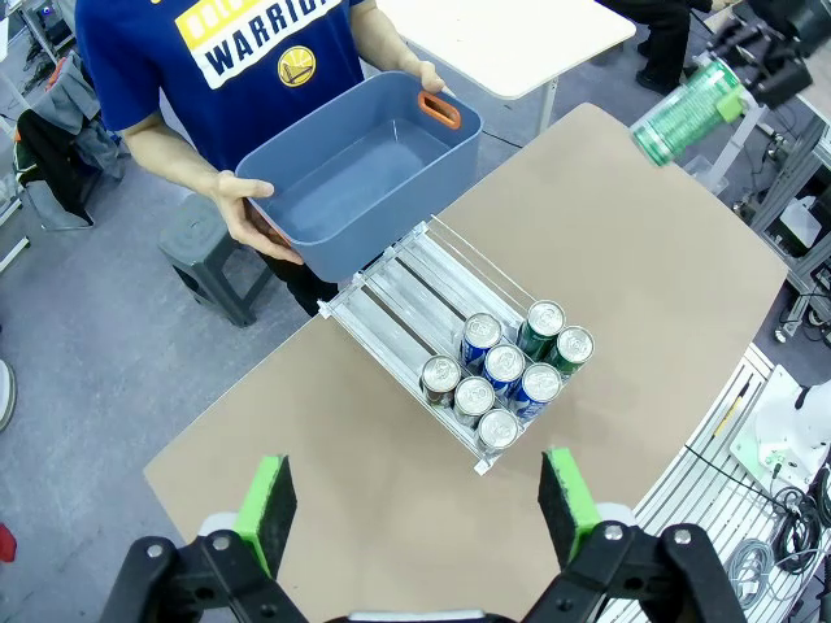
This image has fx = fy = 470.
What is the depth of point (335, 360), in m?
0.755
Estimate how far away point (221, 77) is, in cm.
54.0
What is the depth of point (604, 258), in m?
0.796
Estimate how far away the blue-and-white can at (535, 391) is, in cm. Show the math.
True size ~ 4.6 cm
Edge pixels: (522, 378), (547, 403)
Size in pixels = sqrt((547 - 522)**2 + (403 - 378)**2) = 35 px
Distance = focal length * true size / size in pixels = 470 * 4.6 / 35 = 61.8 cm
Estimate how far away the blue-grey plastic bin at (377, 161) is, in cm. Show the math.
True size ~ 29.6 cm
Edge pixels: (279, 230), (457, 101)
Size in pixels = sqrt((457 - 279)**2 + (230 - 101)**2) = 220 px
Distance = focal length * true size / size in pixels = 470 * 29.6 / 220 = 63.2 cm
